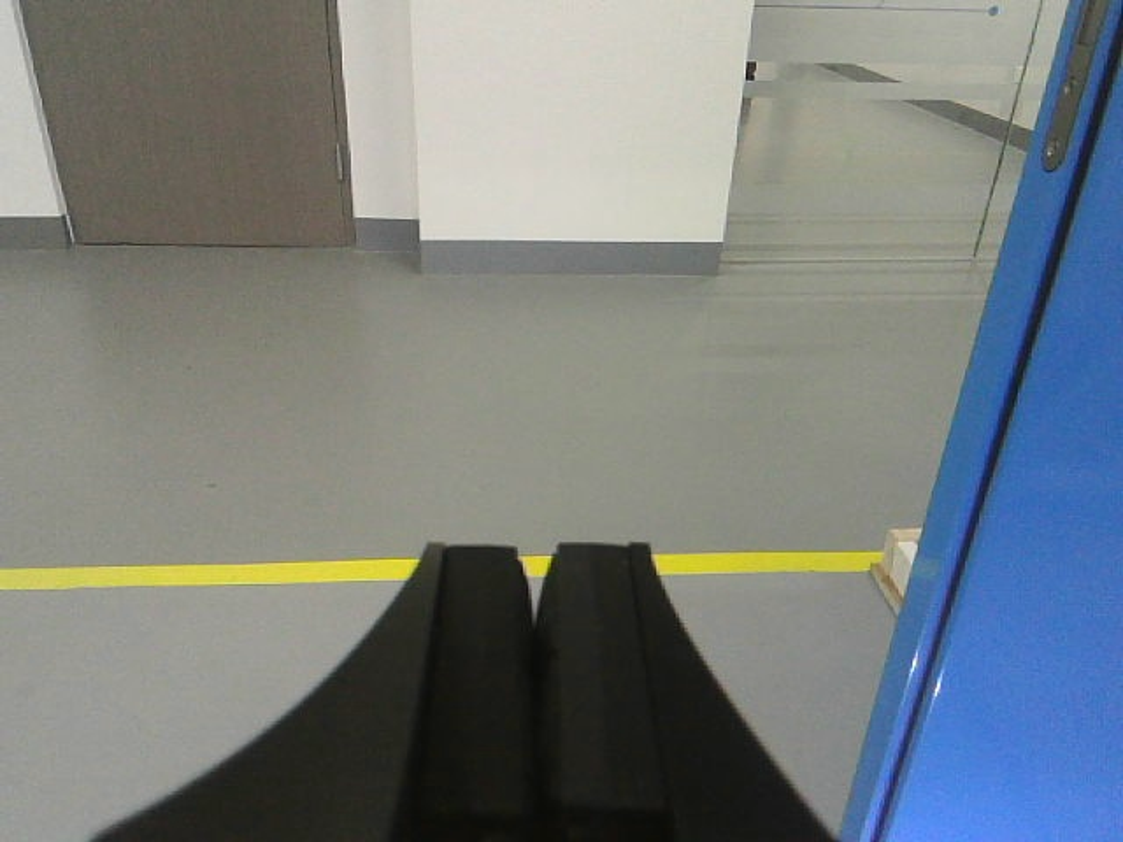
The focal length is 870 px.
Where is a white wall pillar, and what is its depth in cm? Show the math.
Pixel: (571, 123)
Opposite edges: (416, 137), (736, 137)
Size in pixels = 736 - 416 = 320 px
True size ≈ 96.1 cm
Depth = focal length × true size / size in pixels = 870 × 96.1 / 320 = 261.3 cm
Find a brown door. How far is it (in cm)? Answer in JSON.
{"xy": [185, 120], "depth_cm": 279.4}
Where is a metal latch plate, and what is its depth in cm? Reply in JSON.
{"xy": [1057, 128], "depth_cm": 46.8}
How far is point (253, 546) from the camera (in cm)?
155.8
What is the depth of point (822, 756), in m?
1.168
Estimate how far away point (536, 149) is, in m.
2.625
